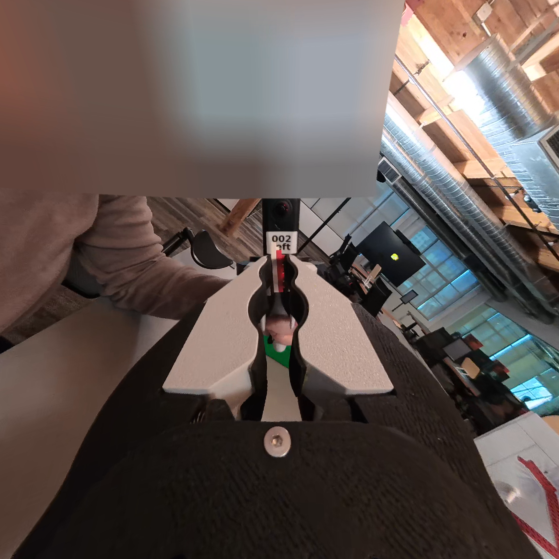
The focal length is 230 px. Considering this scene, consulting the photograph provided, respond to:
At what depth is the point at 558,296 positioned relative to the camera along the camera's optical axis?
486.6 centimetres

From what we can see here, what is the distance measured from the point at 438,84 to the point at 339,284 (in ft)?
10.617

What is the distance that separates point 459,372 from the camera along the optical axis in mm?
4109

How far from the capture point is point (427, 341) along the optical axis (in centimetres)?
373.9

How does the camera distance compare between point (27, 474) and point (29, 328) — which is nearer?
point (27, 474)

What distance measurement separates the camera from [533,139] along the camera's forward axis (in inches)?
75.31

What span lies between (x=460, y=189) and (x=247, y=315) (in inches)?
215.60

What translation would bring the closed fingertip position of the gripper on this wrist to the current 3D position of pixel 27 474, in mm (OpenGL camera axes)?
(-223, -187, -55)

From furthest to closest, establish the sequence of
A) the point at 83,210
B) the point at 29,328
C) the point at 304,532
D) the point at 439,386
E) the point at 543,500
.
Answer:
the point at 29,328 → the point at 543,500 → the point at 83,210 → the point at 439,386 → the point at 304,532

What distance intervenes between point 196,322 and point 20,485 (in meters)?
0.276

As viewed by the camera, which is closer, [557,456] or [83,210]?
[83,210]

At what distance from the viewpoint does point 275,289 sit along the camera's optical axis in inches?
5.87

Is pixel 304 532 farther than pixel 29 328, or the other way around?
pixel 29 328

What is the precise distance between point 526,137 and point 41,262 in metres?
3.187

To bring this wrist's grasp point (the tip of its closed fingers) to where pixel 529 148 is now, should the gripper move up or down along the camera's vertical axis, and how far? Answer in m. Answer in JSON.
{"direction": "up", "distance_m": 1.089}

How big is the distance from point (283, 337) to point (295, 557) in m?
0.212

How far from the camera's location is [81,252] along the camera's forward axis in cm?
34.1

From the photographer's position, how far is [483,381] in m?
3.964

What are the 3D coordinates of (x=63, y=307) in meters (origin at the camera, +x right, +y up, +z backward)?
(-0.990, -0.129, -1.076)

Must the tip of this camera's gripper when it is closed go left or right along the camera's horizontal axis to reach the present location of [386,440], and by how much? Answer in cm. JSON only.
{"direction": "right", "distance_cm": 2.3}

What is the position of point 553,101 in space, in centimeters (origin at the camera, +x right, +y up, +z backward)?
(278.8, 181.4, -238.5)

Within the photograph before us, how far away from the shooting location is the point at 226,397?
0.219ft

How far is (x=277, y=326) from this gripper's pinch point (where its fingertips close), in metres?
0.103

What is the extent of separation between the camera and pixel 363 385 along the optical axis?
65 millimetres

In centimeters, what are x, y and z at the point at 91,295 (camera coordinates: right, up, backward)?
(-30.3, -2.6, -37.8)

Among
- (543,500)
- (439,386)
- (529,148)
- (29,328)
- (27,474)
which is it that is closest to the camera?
(439,386)
